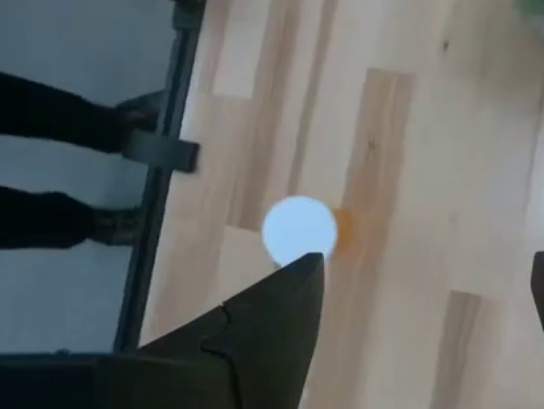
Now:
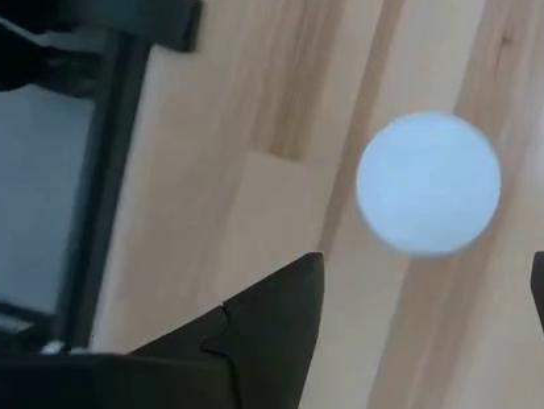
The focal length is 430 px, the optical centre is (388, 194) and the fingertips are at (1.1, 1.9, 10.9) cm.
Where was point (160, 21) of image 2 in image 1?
[175, 158]
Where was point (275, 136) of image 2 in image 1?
[242, 217]
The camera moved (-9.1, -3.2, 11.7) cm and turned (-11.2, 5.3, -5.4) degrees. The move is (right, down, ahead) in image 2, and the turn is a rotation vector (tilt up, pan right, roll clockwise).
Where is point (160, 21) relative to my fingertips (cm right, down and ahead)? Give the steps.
Same point in image 1: (175, 158)
Lens distortion: small
Without the rotation = (175, 158) rotated by (11.2, -5.3, 5.4) degrees = (121, 42)
Parallax in x = 121 - 160 = -39 px
Pixels from centre = 121 - 388 = -267 px
Depth = (focal length * move right - pixels from centre * move ahead) / parallax = (430 * (-9.1) - (-267) * 11.7) / (-39) = (-3913 - (-3123.9)) / (-39) = -789.1 / (-39) = 20.2 cm
Right of the camera ≈ -10.8 cm
Down from the camera ≈ -8.3 cm
From the fingertips = (right, down, depth) - fingertips = (-10.8, -8.3, 20.2) - (1.1, 1.9, 10.9) = (-11.9, -10.2, 9.3) cm
Would closing now pinch that exact spot? no
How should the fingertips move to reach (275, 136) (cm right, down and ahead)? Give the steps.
Same point in image 1: (242, 217)
Lens distortion: small
Without the rotation = (242, 217) rotated by (11.2, -5.3, 5.4) degrees = (196, 115)
Parallax in x = 196 - 275 = -79 px
Pixels from centre = 196 - 388 = -192 px
Depth = (focal length * move right - pixels from centre * move ahead) / parallax = (430 * (-9.1) - (-192) * 11.7) / (-79) = (-3913 - (-2246.4)) / (-79) = -1666.6 / (-79) = 21.1 cm
Right of the camera = (x - centre x) * depth / focal length = (275 - 388) * 21.1 / 430 = -5.5 cm
Down from the camera = (y - centre y) * depth / focal length = (136 - 194) * 21.1 / 430 = -2.8 cm
From the fingertips = (right, down, depth) - fingertips = (-5.5, -2.8, 21.1) - (1.1, 1.9, 10.9) = (-6.6, -4.7, 10.2) cm
Would closing now pinch that exact spot? no
